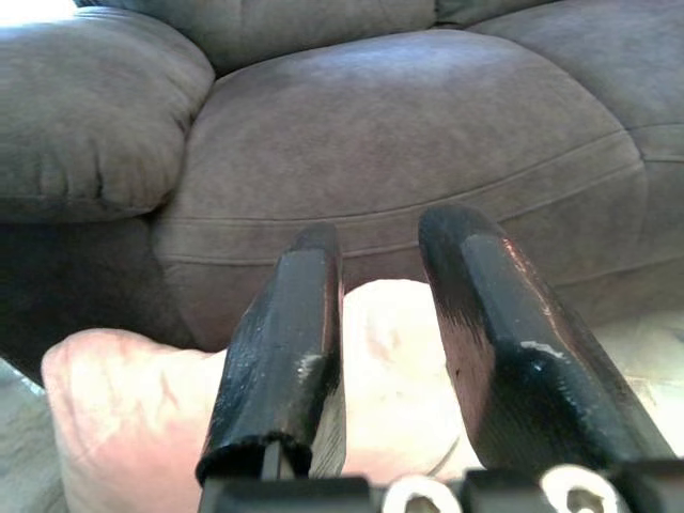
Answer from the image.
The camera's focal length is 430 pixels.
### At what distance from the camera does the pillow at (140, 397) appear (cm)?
38.2 cm

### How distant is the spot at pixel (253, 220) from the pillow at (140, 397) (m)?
0.190 m

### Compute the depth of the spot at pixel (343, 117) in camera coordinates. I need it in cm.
45.4 cm

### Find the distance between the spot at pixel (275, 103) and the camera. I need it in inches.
19.5 in

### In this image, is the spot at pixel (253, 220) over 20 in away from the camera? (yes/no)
no

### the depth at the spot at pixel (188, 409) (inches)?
14.7 in

